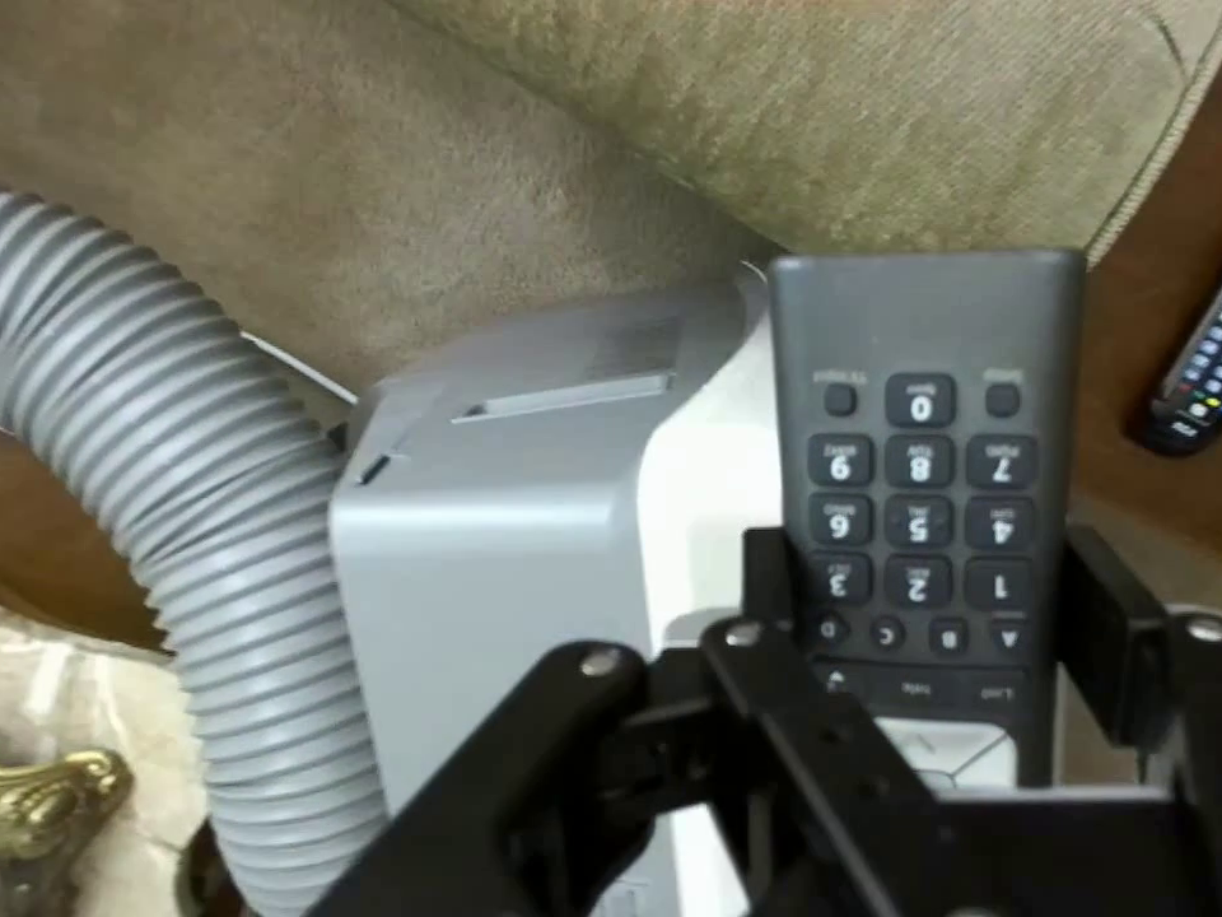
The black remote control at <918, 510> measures 45 mm across.
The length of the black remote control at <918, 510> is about 78 mm.
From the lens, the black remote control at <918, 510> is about 152 mm away.
